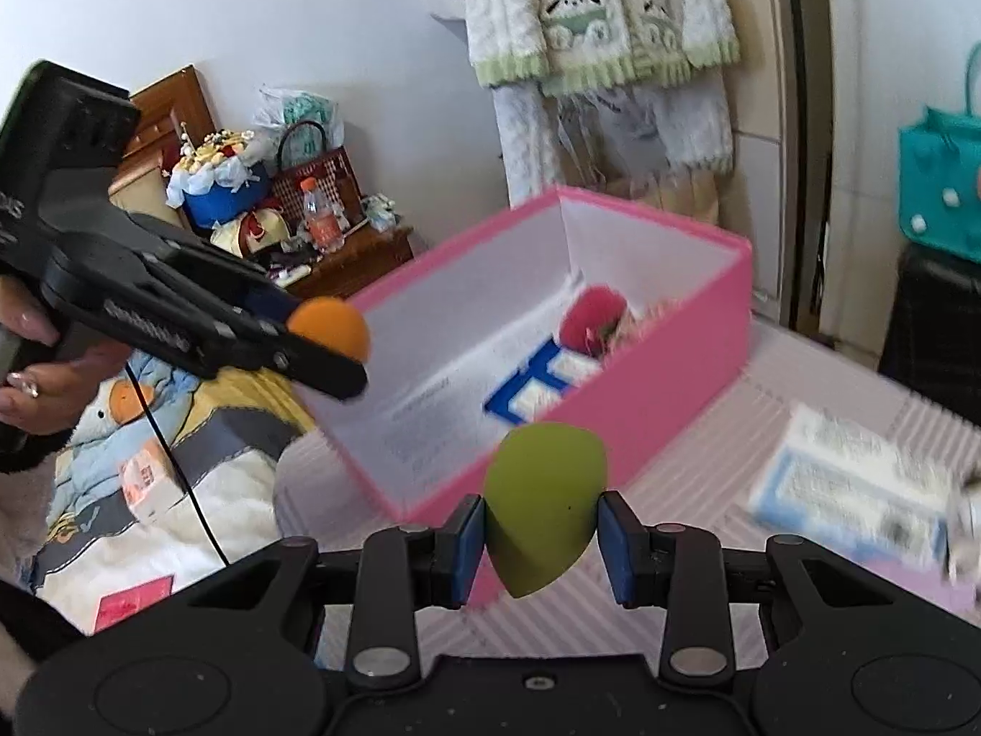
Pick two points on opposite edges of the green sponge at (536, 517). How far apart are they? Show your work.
Real size ≈ 5.0 cm
Opposite edges: (517, 597), (560, 423)
Size in pixels = √((560 - 517)² + (597 - 423)²) = 179 px
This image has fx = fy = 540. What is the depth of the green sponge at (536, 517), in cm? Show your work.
Depth = focal length × real size / size in pixels = 540 × 5.0 / 179 = 15.1 cm
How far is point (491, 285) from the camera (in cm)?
46.4
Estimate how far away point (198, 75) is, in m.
0.96
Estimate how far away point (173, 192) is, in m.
0.94
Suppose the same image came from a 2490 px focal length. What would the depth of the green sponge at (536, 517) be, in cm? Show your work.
Depth = focal length × real size / size in pixels = 2490 × 5.0 / 179 = 69.6 cm
